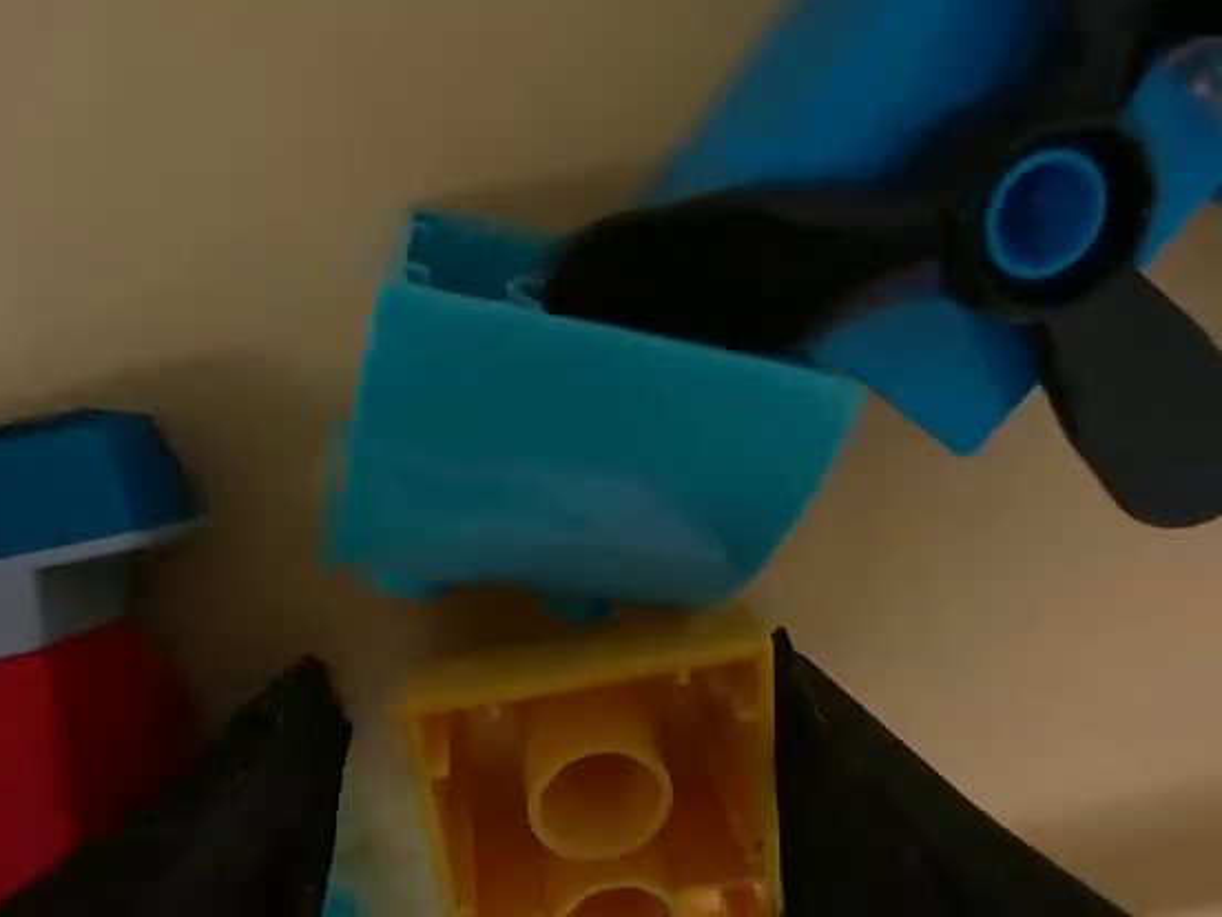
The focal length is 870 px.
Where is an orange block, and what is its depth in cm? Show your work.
Location: (594, 771)
Edge pixels: (416, 770), (770, 760)
Span in the image = sqrt((770 - 416)**2 + (770 - 760)**2) = 354 px
Real span ~ 3.2 cm
Depth = focal length * real span / span in the image = 870 * 3.2 / 354 = 7.9 cm
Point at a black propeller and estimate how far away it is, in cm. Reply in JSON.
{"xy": [1028, 198], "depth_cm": 6.0}
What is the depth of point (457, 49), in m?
0.077
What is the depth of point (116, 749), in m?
0.076
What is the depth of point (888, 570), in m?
0.099
